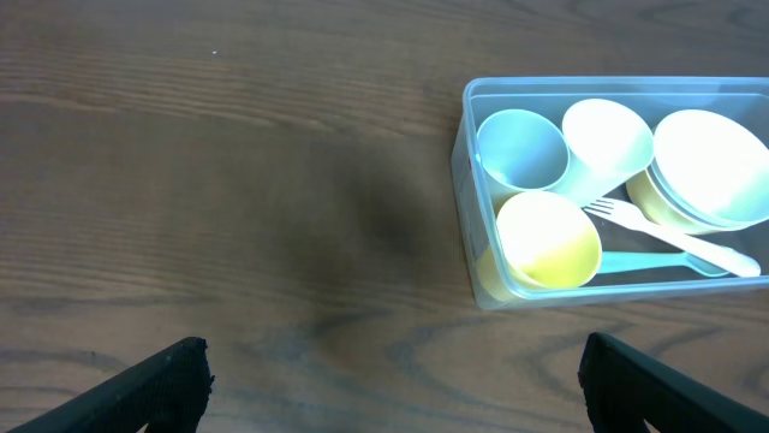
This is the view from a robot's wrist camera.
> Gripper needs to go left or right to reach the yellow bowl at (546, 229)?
right
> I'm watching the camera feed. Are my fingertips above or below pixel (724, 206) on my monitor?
below
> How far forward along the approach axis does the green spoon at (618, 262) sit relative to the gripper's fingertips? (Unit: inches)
approximately 9.4 inches
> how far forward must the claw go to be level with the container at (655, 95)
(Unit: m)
approximately 0.298 metres
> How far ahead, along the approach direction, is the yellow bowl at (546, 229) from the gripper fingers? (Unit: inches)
approximately 7.8 inches
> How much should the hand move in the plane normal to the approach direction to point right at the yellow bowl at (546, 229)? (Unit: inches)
4.8 inches to the right and 2.7 inches down
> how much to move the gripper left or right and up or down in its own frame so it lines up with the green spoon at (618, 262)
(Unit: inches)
8.5 inches to the right and 5.0 inches down
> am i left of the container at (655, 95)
yep
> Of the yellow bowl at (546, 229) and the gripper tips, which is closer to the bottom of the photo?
the gripper tips
